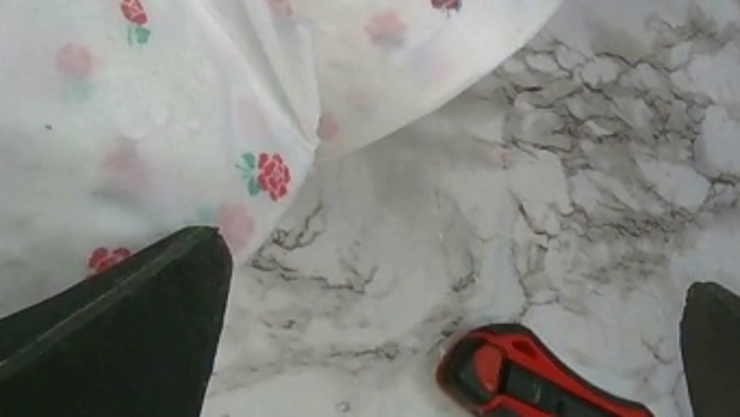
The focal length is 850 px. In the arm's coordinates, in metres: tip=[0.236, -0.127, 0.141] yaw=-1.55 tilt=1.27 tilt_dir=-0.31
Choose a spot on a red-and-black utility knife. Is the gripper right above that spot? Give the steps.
Red-and-black utility knife: pixel (498, 370)
Where the gripper would land: (106, 348)
Gap right in the image ≈ 0.144 m
Gap up in the image ≈ -0.001 m
Image right, in the arm's axes = (cos(yaw), sin(yaw)) = (cos(-1.55), sin(-1.55)) = (0.021, -1.000)
Image up, in the arm's axes = (-sin(yaw), cos(yaw)) = (1.000, 0.021)
Move = gap right × image right + gap up × image up = 0.144 × (0.021, -1.000) + (-0.001) × (1.000, 0.021) = (0.002, -0.144) m
Target = tip + move = (0.236, -0.127) + (0.002, -0.144) = (0.238, -0.271) m
Distance to move = √(0.002² + (-0.144)²) = 0.144 m
Lined up (within 0.02 m)? 0.144 ≥ 0.02, so no
